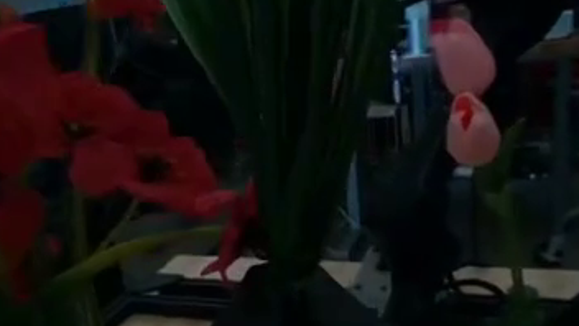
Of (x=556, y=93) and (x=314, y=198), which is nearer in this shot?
(x=314, y=198)

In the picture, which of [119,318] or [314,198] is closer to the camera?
[314,198]

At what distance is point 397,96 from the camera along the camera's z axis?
2.710 meters

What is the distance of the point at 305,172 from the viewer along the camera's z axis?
102mm

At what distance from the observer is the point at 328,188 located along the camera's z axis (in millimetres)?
103

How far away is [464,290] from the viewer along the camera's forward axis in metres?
0.615

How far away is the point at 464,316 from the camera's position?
56.4 cm

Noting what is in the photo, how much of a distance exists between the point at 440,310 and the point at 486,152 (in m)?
0.310

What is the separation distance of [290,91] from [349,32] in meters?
0.015

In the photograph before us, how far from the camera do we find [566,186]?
289.7 cm

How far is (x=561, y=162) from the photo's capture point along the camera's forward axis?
110.79 inches

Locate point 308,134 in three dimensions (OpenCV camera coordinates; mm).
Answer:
(3, -5, 102)

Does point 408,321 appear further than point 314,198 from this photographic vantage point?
Yes

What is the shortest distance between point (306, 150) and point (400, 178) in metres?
0.473

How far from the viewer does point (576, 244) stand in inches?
103.58

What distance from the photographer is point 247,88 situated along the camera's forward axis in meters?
0.100

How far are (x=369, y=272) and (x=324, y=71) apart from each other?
0.595 m

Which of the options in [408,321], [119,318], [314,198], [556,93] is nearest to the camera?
[314,198]

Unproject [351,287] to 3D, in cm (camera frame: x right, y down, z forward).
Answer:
(7.5, 15.5, 66.2)

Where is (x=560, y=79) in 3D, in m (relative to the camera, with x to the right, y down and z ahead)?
(1.215, -0.370, 2.529)

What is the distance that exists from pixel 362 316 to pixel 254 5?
5.8 cm

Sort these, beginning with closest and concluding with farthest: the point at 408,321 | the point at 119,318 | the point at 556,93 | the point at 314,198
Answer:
the point at 314,198 < the point at 408,321 < the point at 119,318 < the point at 556,93
